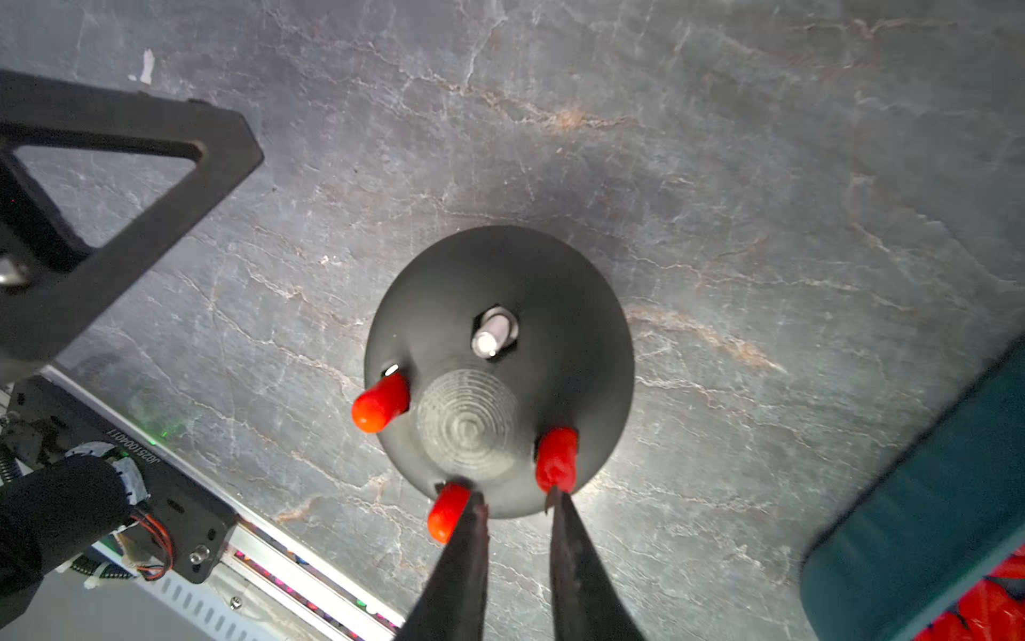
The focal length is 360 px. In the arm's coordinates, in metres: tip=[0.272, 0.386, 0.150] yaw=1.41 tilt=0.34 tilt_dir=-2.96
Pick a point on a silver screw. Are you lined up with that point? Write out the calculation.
Silver screw: at (200, 553)
Spot straight below the gripper: (524, 470)
Gap right in the picture ≈ -0.262 m
Gap up in the picture ≈ -0.152 m
Picture right, in the arm's axes = (cos(yaw), sin(yaw)) = (cos(1.41), sin(1.41)) = (0.160, 0.987)
Picture up, in the arm's axes = (-sin(yaw), cos(yaw)) = (-0.987, 0.160)
Move = gap right × picture right + gap up × picture up = -0.262 × (0.160, 0.987) + (-0.152) × (-0.987, 0.160) = (0.108, -0.283) m
Goal = tip + move = (0.272, 0.386) + (0.108, -0.283) = (0.380, 0.103) m
Distance to move = √(0.108² + (-0.283)²) = 0.303 m
Lined up (within 0.02 m)? 0.303 ≥ 0.02, so no
